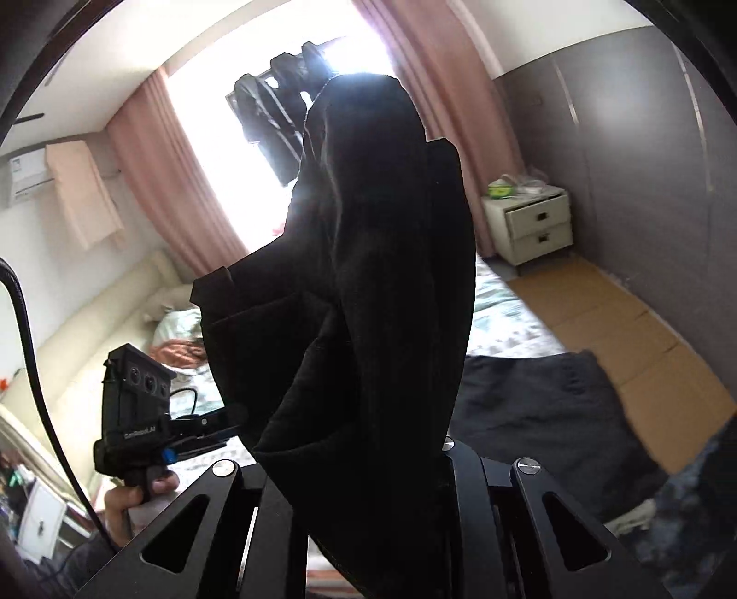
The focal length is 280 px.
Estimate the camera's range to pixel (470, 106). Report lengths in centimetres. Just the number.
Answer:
123.5
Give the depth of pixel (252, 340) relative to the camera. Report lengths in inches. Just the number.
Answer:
5.7
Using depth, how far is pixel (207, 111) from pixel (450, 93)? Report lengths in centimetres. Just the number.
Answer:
183.0
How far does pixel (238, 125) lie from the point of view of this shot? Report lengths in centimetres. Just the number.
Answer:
165.8
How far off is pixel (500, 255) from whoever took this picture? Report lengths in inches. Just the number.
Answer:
58.2
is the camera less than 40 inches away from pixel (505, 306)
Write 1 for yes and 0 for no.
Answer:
1
